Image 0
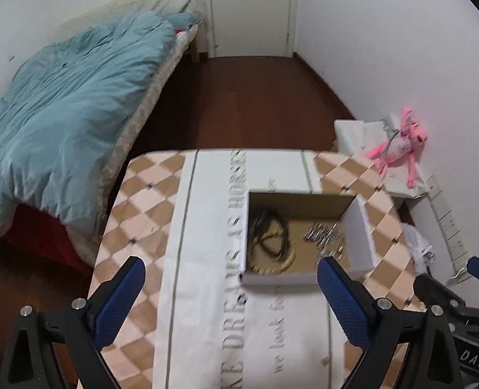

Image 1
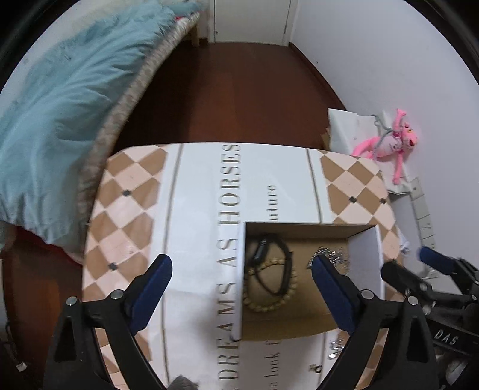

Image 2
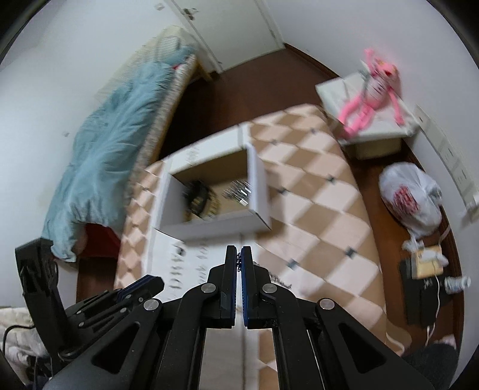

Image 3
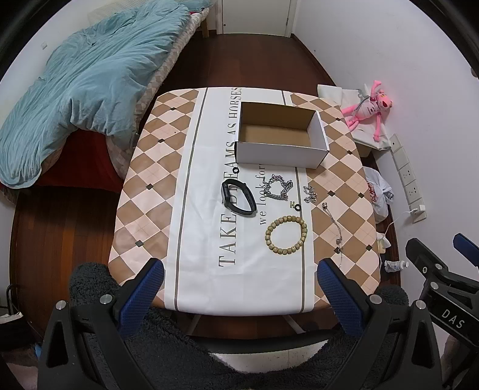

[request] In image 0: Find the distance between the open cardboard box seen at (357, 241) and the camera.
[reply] about 29cm
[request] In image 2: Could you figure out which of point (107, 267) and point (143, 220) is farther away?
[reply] point (107, 267)
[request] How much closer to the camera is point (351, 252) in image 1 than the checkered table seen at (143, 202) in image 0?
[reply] 14cm
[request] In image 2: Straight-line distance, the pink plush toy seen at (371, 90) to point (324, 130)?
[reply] about 50cm
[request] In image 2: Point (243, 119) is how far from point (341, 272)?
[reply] about 121cm
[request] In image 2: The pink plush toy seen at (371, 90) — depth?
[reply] about 48cm
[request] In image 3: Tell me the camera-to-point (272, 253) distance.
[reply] about 32cm
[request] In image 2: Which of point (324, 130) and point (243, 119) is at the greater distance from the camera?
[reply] point (243, 119)
